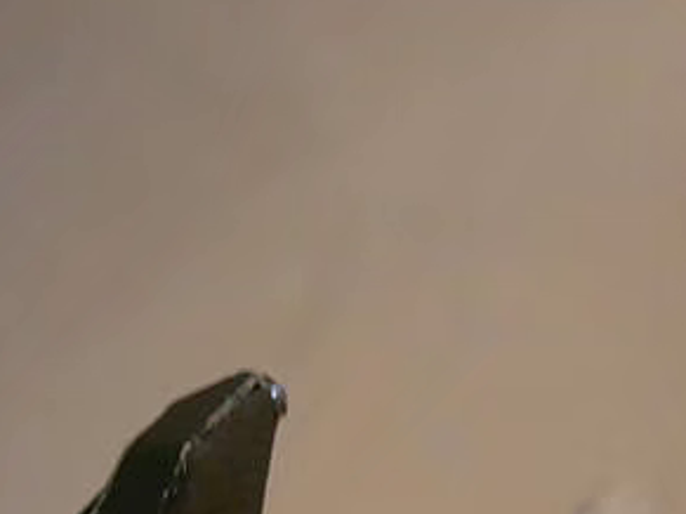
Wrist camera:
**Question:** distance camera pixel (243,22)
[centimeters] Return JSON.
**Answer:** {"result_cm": 88.3}

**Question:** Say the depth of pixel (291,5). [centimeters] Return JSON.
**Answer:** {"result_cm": 88.3}

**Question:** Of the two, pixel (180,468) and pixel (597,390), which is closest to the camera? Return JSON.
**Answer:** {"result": "pixel (180,468)"}

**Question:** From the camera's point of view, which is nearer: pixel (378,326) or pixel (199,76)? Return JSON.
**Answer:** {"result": "pixel (378,326)"}

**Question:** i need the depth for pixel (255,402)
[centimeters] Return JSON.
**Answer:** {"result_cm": 10.5}

